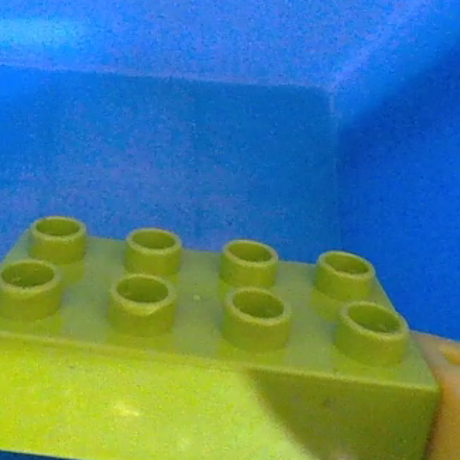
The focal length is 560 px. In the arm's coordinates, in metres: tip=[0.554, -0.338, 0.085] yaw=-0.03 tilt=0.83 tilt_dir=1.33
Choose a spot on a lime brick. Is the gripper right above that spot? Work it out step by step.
Lime brick: at (143, 352)
Spot straight below the gripper: (188, 365)
Error right in the picture ≈ -0.011 m
Error up in the picture ≈ 0.002 m
Picture right, in the arm's axes = (cos(yaw), sin(yaw)) = (cos(-0.03), sin(-0.03)) = (1.000, -0.030)
Picture up, in the arm's axes = (-sin(yaw), cos(yaw)) = (0.030, 1.000)
Move = error right × picture right + error up × picture up = -0.011 × (1.000, -0.030) + 0.002 × (0.030, 1.000) = (-0.011, 0.002) m
Goal = tip + move = (0.554, -0.338) + (-0.011, 0.002) = (0.543, -0.336) m
Distance to move = √((-0.011)² + 0.002²) = 0.011 m
Lined up (within 0.02 m)? 0.011 < 0.02, so yes
